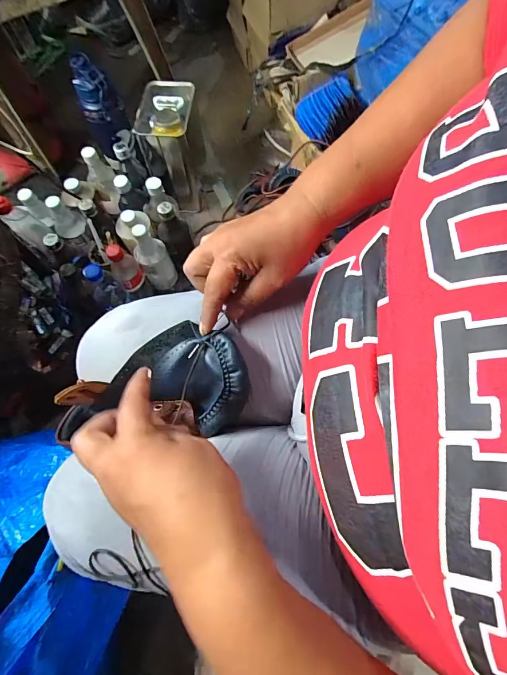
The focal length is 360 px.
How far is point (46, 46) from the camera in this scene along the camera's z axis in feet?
3.79

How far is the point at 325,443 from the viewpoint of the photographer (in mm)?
217

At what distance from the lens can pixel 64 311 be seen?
76.4 centimetres

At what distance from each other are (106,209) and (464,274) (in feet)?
2.96

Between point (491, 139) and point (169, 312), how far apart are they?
0.28 metres

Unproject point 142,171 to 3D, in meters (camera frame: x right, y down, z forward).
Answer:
(-0.260, -0.389, 0.837)

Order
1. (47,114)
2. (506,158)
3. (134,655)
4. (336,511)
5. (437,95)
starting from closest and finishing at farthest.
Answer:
(506,158)
(336,511)
(437,95)
(134,655)
(47,114)

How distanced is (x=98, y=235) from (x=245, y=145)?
55.6 centimetres

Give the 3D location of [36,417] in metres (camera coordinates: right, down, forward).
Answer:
(-0.457, 0.168, 0.754)

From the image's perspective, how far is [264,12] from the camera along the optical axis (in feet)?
2.75

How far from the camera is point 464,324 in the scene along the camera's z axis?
0.14 m

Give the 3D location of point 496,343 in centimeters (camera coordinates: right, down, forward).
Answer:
(8.7, 0.2, 12.8)

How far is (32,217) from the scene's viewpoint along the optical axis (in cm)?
75.1

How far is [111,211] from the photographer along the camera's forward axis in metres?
0.88

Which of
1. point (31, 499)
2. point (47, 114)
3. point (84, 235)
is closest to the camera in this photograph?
point (31, 499)

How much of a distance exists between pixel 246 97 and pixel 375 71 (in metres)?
0.56

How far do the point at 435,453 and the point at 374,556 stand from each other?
94mm

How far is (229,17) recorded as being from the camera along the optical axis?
3.459 feet

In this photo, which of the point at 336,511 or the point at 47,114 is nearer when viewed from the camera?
the point at 336,511

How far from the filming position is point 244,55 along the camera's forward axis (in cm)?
104.8

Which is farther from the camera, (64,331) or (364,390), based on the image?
(64,331)

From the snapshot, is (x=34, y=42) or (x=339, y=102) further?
(x=34, y=42)

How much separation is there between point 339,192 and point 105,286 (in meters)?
0.58
